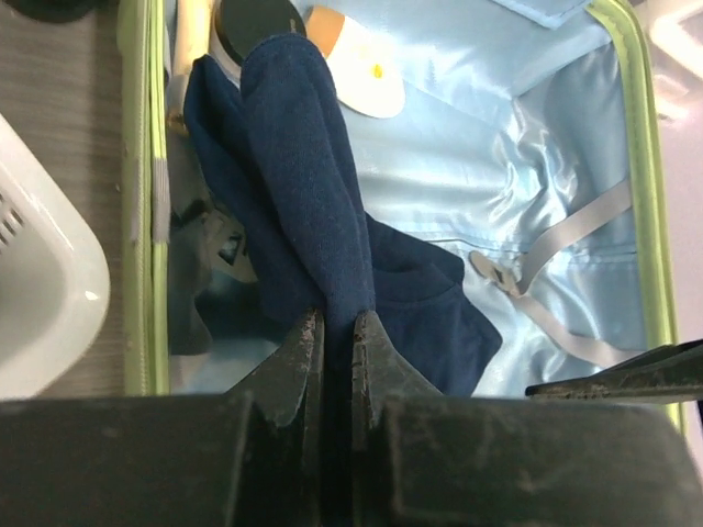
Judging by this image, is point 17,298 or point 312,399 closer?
point 312,399

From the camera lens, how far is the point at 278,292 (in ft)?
0.494

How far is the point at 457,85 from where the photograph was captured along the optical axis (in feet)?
1.440

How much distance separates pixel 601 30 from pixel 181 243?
1.307ft

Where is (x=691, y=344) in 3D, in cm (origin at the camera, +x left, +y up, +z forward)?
(-12.5, -3.0, 17.5)

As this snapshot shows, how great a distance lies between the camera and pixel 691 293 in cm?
58.1

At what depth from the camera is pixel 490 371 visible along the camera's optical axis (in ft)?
1.332

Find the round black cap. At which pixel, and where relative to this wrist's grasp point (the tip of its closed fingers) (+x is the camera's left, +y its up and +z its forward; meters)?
(253, 22), offset (0.058, 0.172, 0.151)

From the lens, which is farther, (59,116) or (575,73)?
(575,73)

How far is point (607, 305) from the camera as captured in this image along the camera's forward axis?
427 millimetres

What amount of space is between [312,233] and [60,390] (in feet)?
0.632

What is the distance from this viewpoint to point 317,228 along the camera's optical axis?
141mm

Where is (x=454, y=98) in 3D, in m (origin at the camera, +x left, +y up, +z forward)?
(-0.094, 0.152, 0.438)

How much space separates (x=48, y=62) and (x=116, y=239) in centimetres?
10.4

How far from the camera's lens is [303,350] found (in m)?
0.107

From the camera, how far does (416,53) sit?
1.330ft

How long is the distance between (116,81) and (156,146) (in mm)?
143
